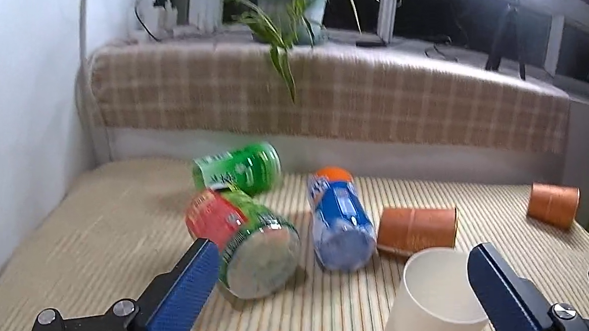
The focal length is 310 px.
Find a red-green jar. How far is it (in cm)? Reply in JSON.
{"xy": [249, 242], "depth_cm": 24.0}
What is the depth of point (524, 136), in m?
0.545
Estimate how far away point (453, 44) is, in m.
1.239
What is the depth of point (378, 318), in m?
0.268
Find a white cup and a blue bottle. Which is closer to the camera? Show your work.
White cup: at (434, 318), depth ~ 16.6 cm
Blue bottle: at (340, 222), depth ~ 30.2 cm
Compare the depths: 16.6 < 30.2
Closer: white cup
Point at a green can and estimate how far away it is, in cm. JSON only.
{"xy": [239, 166], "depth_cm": 40.8}
